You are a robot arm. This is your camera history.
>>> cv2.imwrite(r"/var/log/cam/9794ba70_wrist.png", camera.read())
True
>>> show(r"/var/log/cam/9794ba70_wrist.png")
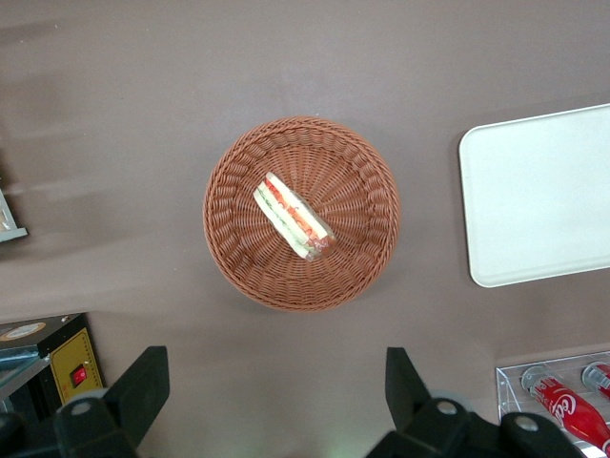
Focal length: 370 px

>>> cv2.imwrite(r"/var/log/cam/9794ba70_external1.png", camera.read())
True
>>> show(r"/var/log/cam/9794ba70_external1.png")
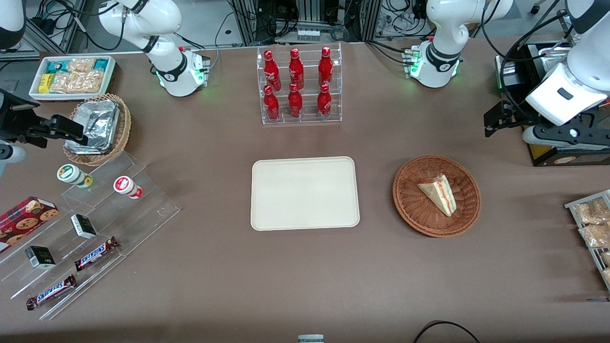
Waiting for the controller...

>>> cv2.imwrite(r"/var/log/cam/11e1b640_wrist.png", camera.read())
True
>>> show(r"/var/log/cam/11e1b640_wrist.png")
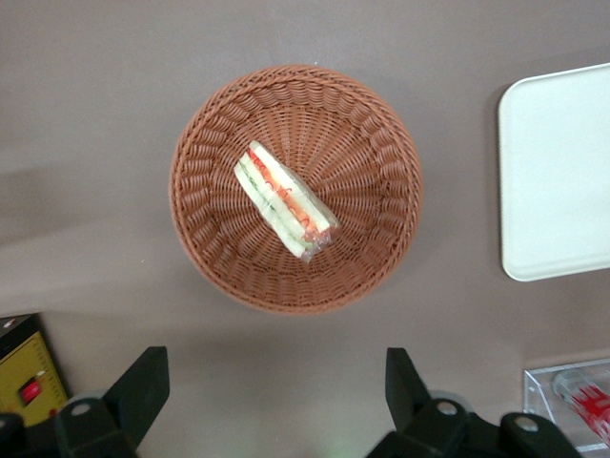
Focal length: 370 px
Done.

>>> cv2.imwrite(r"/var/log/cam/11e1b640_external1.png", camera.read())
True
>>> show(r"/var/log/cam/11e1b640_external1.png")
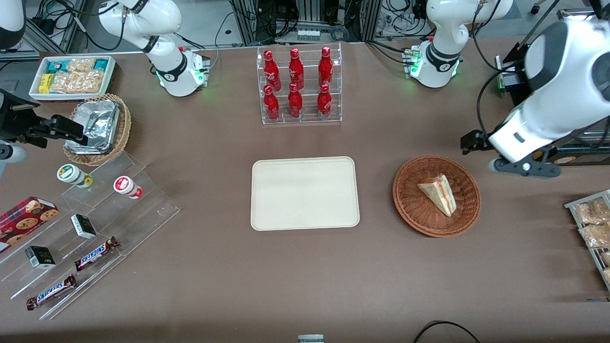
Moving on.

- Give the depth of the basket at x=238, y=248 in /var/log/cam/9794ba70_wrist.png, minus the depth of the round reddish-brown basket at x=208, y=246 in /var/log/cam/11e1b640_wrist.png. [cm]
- 13.0 cm
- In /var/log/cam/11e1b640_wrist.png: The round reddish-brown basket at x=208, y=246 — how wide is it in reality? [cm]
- 28.8 cm
